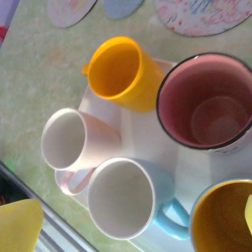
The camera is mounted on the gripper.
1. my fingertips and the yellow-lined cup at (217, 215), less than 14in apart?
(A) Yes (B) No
A
